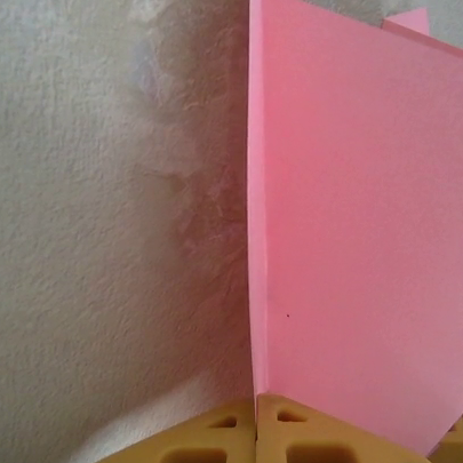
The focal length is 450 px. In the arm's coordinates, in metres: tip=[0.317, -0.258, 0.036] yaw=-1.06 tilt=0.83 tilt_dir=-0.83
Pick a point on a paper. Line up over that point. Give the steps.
Paper: pixel (433, 190)
Going straight down, the gripper lands at: (193, 379)
Gap right in the picture ≈ 0.063 m
Gap up in the picture ≈ 0.041 m
Picture right, in the arm's axes = (cos(yaw), sin(yaw)) = (cos(-1.06), sin(-1.06)) = (0.489, -0.872)
Picture up, in the arm's axes = (-sin(yaw), cos(yaw)) = (0.872, 0.489)
Move = gap right × picture right + gap up × picture up = 0.063 × (0.489, -0.872) + 0.041 × (0.872, 0.489) = (0.067, -0.035) m
New position = tip + move = (0.317, -0.258) + (0.067, -0.035) = (0.384, -0.293) m
Distance to move = √(0.067² + (-0.035)²) = 0.076 m
Lined up before moving (within 0.02 m)? 0.076 ≥ 0.02, so no
